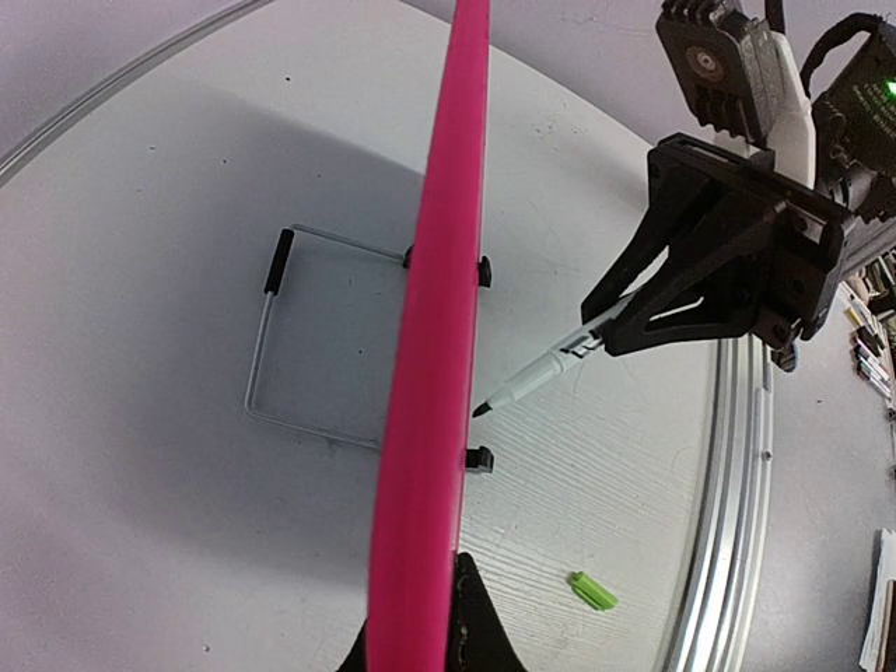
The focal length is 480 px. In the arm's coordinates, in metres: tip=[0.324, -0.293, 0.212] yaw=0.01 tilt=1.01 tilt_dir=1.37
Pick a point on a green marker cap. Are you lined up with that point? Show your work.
Green marker cap: at (592, 591)
Going straight down, the gripper lands at: (334, 572)
Gap right in the picture ≈ 0.187 m
Gap up in the picture ≈ -0.018 m
Picture right, in the arm's axes = (cos(yaw), sin(yaw)) = (cos(0.01), sin(0.01)) = (1.000, 0.010)
Picture up, in the arm's axes = (-sin(yaw), cos(yaw)) = (-0.010, 1.000)
Move = gap right × picture right + gap up × picture up = 0.187 × (1.000, 0.010) + (-0.018) × (-0.010, 1.000) = (0.187, -0.016) m
New position = tip + move = (0.324, -0.293) + (0.187, -0.016) = (0.511, -0.309) m
Distance to move = √(0.187² + (-0.016)²) = 0.188 m
Lined up (within 0.02 m)? 0.188 ≥ 0.02, so no
